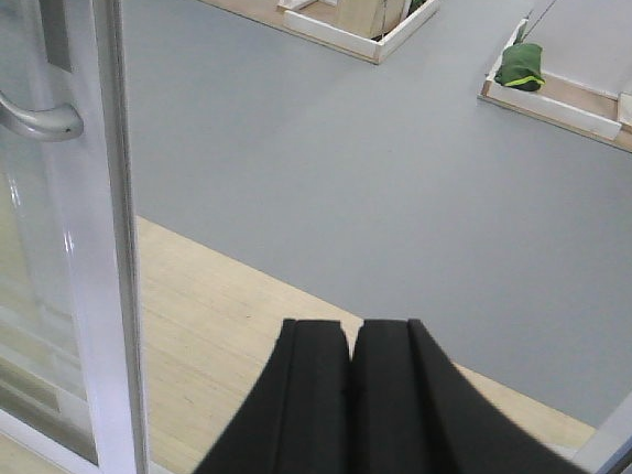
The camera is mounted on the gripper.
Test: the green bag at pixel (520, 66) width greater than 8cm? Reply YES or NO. YES.
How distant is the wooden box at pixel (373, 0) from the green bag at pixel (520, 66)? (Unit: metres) Looks like 0.740m.
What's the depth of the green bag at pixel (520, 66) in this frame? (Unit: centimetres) 248.1cm or so.
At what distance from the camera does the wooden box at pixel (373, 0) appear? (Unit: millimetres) Depth: 2560mm.
